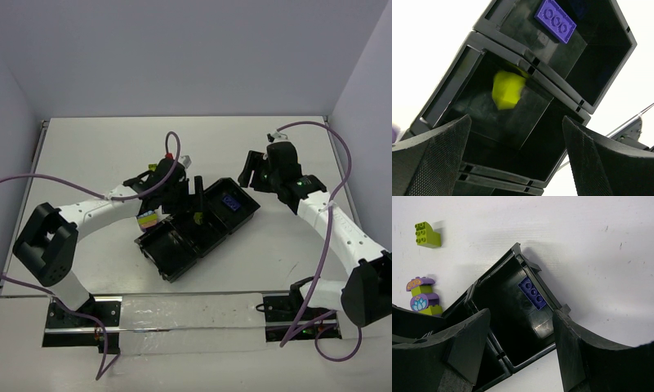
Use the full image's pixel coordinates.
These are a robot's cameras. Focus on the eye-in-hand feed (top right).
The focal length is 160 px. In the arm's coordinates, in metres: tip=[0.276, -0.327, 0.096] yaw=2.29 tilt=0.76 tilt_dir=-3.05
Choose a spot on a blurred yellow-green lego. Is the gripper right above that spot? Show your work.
Blurred yellow-green lego: pixel (507, 89)
Spot straight below the gripper: (500, 105)
Offset right in the picture ~ 0.007 m
Offset up in the picture ~ 0.019 m
Picture right, in the arm's axes = (cos(yaw), sin(yaw)) = (cos(2.29), sin(2.29)) = (-0.659, 0.752)
Picture up, in the arm's axes = (-sin(yaw), cos(yaw)) = (-0.752, -0.659)
Move = offset right * picture right + offset up * picture up = 0.007 * (-0.659, 0.752) + 0.019 * (-0.752, -0.659) = (-0.019, -0.007) m
New position = tip + move = (0.276, -0.327) + (-0.019, -0.007) = (0.257, -0.334) m
Distance to move = sqrt((-0.019)**2 + (-0.007)**2) = 0.02025 m
Lined up (within 0.02 m)? 0.02025 >= 0.02, so no
